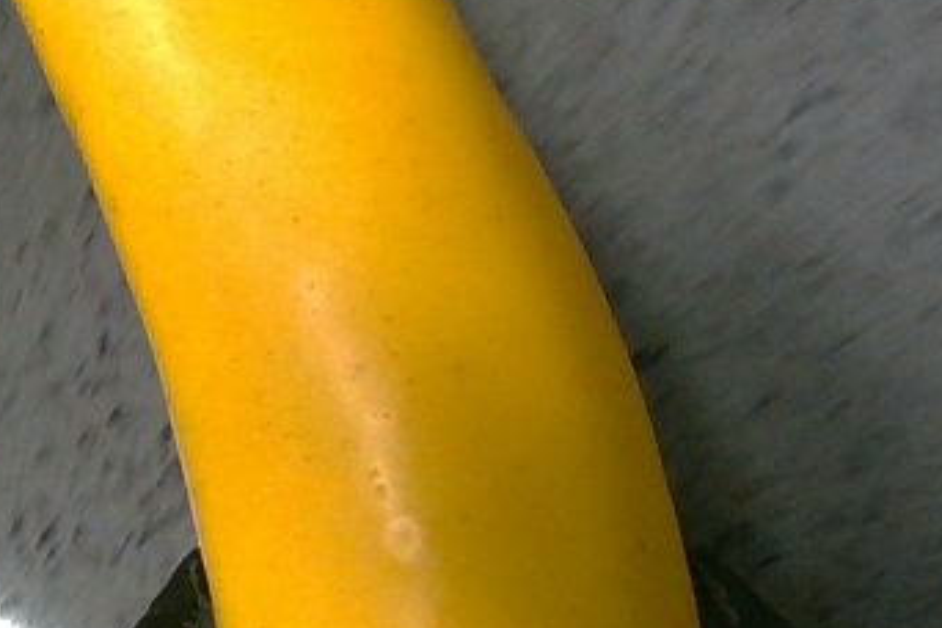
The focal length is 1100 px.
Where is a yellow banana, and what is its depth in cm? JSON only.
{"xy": [315, 257], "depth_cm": 7.6}
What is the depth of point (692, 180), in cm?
13.8
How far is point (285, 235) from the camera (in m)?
0.077
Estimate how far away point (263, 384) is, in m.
0.076
